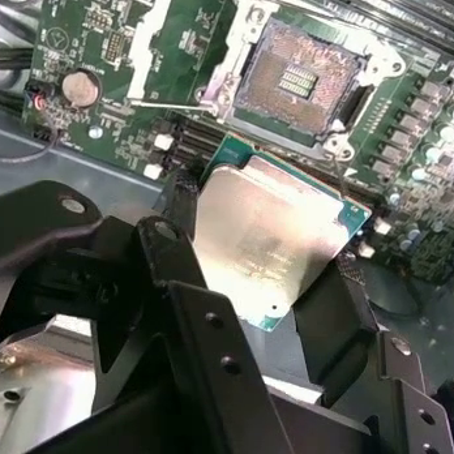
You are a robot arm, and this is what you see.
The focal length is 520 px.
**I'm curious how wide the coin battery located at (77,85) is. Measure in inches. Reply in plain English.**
0.9 inches

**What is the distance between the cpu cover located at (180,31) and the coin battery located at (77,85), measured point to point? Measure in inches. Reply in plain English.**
Somewhere around 2.6 inches.

